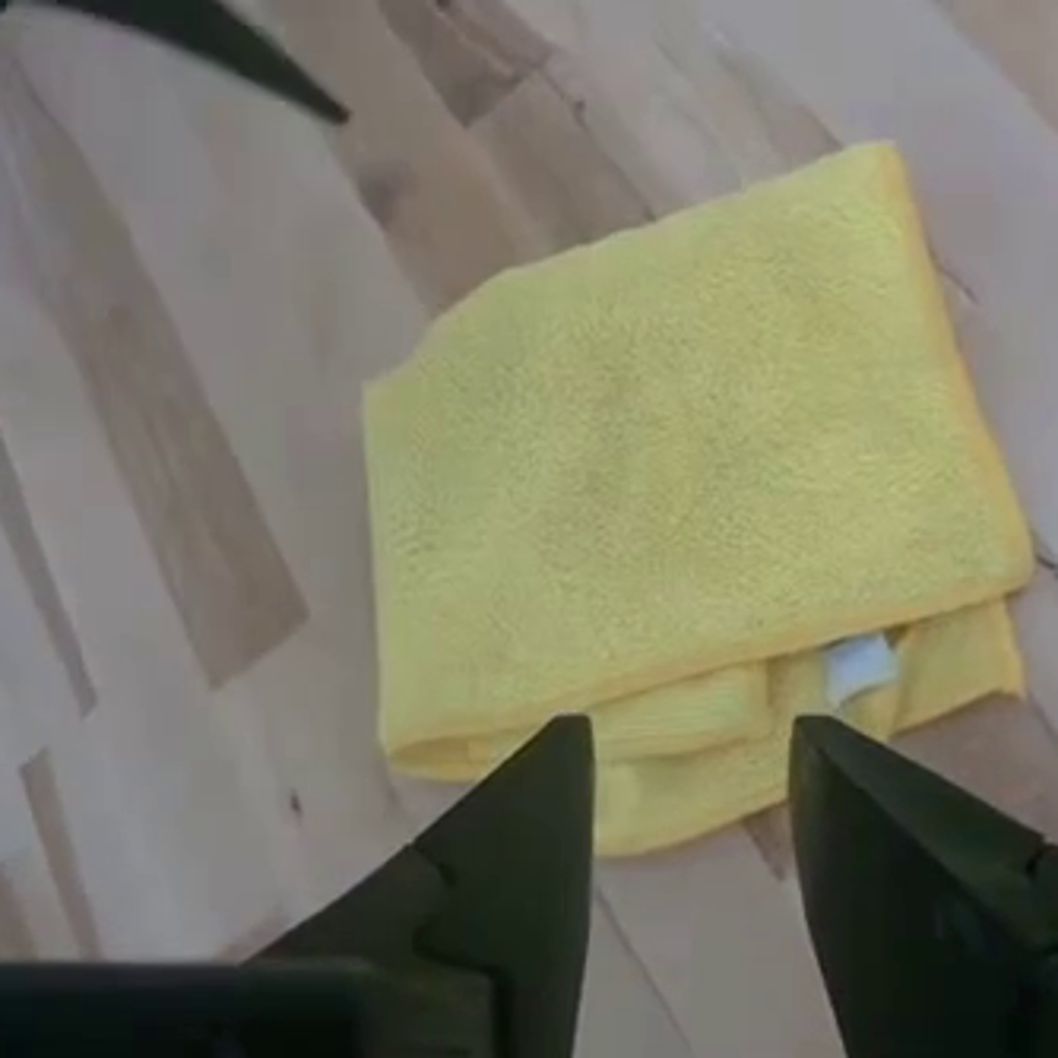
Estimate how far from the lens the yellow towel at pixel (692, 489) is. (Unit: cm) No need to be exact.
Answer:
28 centimetres
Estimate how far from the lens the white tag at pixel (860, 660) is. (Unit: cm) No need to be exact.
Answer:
26 centimetres
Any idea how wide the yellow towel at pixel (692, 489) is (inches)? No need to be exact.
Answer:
7 inches
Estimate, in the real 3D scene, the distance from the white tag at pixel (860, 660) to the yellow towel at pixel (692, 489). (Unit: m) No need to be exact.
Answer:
0.06 metres
